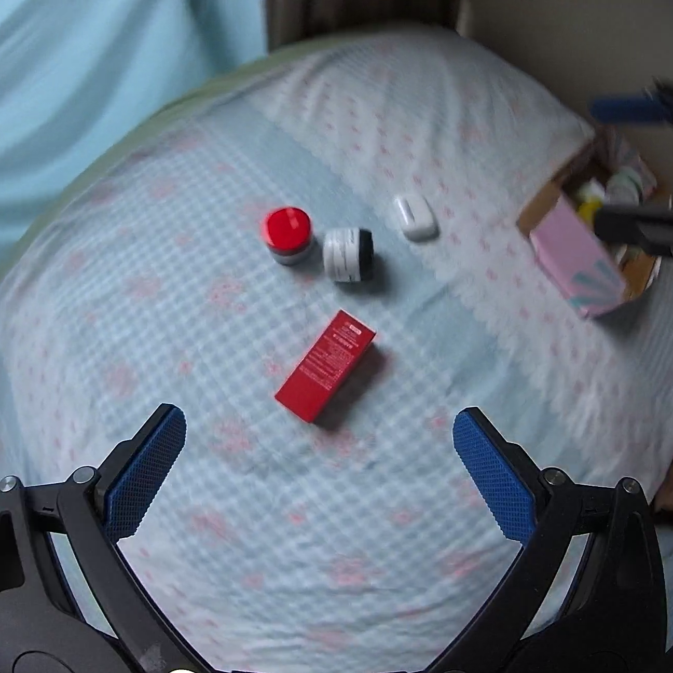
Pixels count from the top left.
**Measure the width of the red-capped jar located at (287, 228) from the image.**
5.2 cm

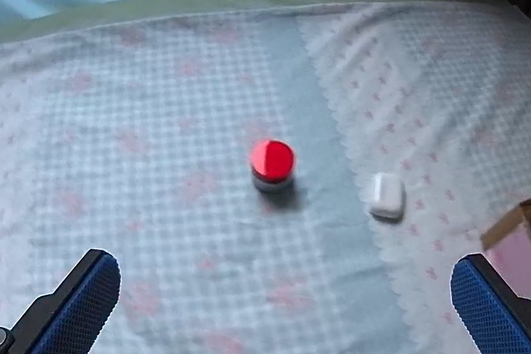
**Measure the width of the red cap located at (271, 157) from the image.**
5.1 cm

